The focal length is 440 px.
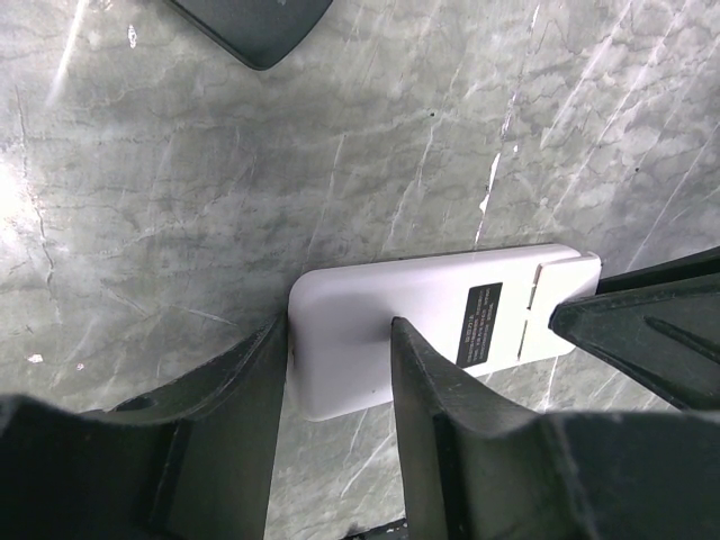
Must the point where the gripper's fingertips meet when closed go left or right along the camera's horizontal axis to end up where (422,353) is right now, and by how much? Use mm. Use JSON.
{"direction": "right", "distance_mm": 21}

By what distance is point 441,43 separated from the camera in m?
0.141

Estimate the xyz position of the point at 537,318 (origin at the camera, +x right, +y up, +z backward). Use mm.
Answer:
(76, -20, -186)

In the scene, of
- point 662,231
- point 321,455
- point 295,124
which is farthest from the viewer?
point 662,231

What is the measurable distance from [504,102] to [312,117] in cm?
7.5

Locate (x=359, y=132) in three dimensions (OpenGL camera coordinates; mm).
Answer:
(0, 45, -140)

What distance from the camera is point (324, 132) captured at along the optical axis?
0.134m

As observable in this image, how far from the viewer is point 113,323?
0.419 ft

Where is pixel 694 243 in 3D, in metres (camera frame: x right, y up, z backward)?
(0.202, 0.018, -0.262)

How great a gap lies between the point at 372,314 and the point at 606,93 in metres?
0.138

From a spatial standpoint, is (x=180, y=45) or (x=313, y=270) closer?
(x=180, y=45)

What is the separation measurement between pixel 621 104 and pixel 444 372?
0.536 ft

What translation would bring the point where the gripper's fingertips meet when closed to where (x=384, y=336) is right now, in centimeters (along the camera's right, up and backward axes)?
(1.5, -0.5, -0.4)

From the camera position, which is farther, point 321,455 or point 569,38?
point 321,455

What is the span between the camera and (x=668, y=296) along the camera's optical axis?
6.36 inches

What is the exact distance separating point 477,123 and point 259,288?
0.097 meters

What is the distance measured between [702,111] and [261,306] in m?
0.233

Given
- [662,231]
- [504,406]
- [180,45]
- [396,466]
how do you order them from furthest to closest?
[662,231], [396,466], [180,45], [504,406]

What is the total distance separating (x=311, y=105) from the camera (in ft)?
0.425

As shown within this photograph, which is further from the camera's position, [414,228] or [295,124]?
[414,228]

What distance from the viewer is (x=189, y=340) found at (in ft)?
0.460

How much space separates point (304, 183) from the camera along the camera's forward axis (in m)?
0.138

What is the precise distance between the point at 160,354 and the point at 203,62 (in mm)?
87

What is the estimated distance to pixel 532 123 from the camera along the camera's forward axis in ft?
0.558

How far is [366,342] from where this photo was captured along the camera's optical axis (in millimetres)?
151

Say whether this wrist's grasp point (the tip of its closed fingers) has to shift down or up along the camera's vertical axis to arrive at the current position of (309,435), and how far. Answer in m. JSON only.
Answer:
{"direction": "down", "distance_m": 0.049}

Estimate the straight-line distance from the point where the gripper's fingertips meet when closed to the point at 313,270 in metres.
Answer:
0.021
